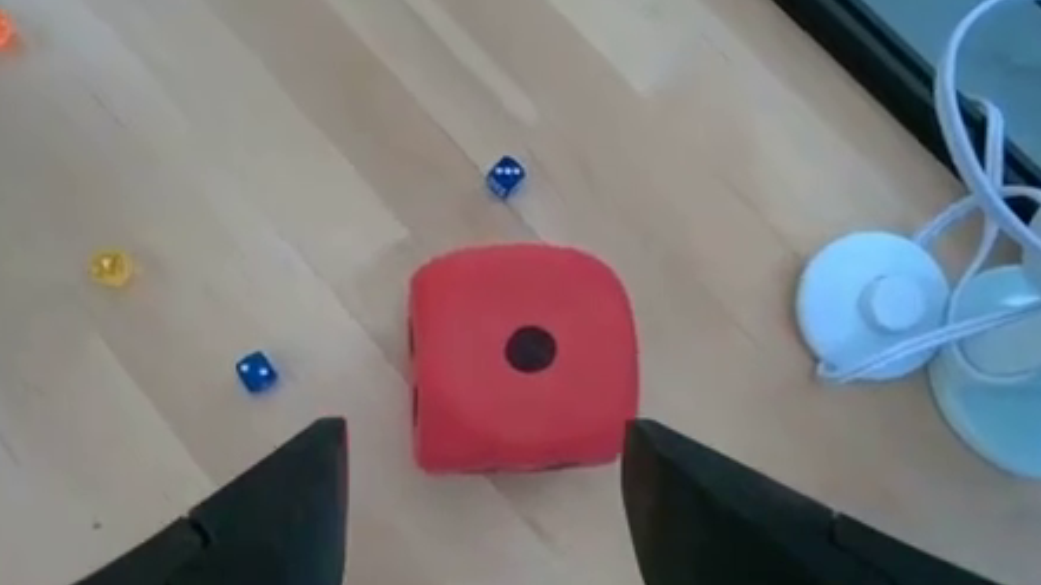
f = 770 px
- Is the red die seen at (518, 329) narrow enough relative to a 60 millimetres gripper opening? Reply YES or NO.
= NO
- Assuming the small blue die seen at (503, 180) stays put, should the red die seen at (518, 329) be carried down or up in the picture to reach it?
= up
